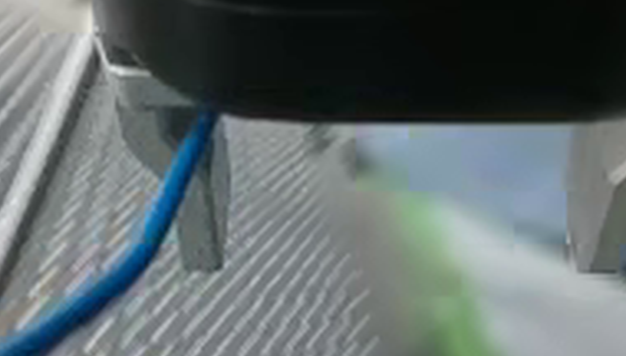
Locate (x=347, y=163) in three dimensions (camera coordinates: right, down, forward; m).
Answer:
(0.023, -0.010, 0.654)

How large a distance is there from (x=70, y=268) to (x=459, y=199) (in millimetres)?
439

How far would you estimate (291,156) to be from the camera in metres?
0.598

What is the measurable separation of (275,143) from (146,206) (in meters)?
0.206

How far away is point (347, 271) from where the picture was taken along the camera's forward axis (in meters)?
0.448

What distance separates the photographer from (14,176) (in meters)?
0.376

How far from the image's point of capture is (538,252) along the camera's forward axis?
688 mm

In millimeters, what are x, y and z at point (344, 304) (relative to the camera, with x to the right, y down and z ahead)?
(13, 52, 409)

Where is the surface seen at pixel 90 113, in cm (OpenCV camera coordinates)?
(-10.9, -3.1, 49.3)

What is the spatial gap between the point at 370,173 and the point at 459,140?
20.2cm

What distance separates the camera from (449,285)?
50.3cm

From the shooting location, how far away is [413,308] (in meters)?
0.446

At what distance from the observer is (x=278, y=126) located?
26.02 inches

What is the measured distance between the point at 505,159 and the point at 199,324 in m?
0.547

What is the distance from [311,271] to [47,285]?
14.3cm

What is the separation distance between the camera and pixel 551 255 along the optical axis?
0.702 m

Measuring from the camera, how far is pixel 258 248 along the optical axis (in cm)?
42.5

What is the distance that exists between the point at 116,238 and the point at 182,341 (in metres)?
0.065
